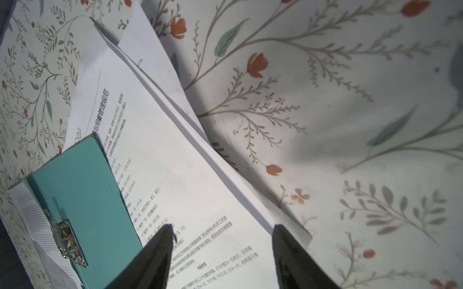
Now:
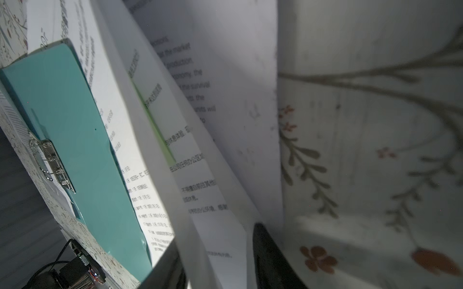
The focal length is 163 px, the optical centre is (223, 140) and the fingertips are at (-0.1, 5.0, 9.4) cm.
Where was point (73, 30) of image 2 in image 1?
[105, 121]
